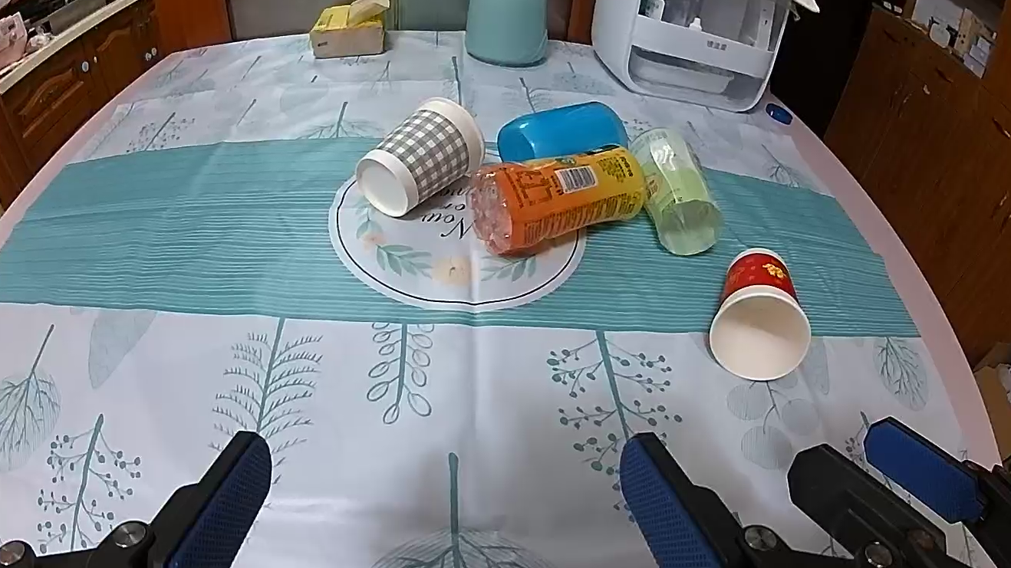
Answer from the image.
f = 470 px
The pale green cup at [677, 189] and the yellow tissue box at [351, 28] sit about 493 mm from each other.
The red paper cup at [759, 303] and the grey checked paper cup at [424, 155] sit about 254 mm from each other.
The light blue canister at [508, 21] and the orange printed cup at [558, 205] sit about 381 mm from each other.
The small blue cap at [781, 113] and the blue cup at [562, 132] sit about 538 mm from each other.
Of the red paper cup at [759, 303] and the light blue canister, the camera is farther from the light blue canister.
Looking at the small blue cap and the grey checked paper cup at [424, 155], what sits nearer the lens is the grey checked paper cup.
